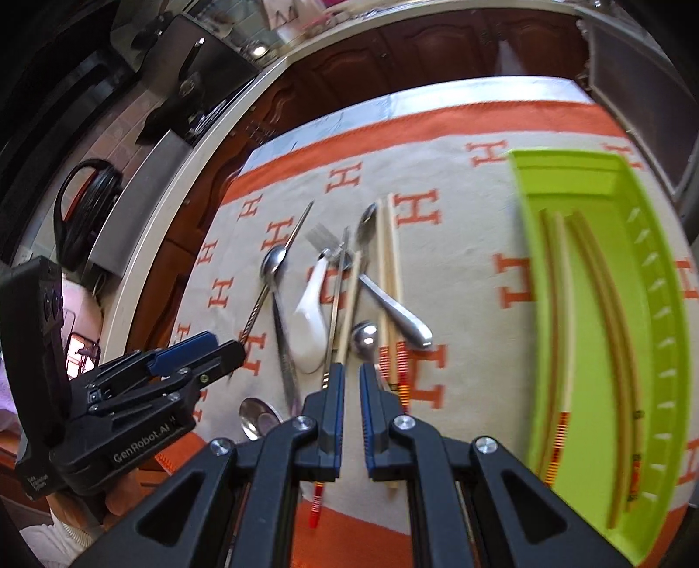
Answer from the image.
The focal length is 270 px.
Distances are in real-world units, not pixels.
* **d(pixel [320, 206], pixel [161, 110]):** 694 mm
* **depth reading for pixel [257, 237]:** 342 mm
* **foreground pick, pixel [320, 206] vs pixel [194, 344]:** pixel [194, 344]
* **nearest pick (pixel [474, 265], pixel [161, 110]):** pixel [474, 265]
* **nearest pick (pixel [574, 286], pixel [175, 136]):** pixel [574, 286]
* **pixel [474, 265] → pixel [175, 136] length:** 675 mm
